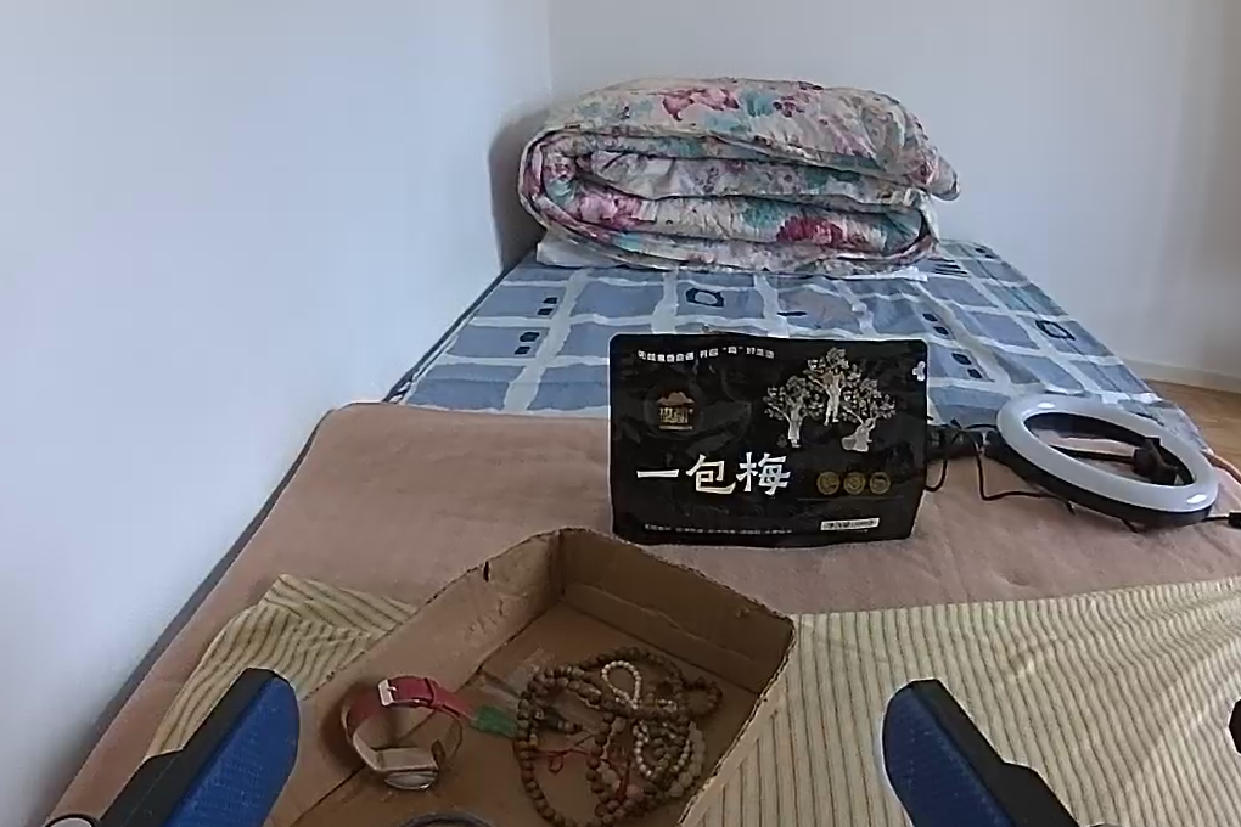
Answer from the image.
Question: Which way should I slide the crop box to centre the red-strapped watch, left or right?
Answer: Left

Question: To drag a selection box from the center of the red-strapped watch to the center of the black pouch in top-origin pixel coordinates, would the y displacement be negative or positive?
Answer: Negative

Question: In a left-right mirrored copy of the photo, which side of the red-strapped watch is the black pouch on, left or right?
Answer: Left

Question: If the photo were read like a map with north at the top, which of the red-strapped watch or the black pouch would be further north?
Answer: The black pouch

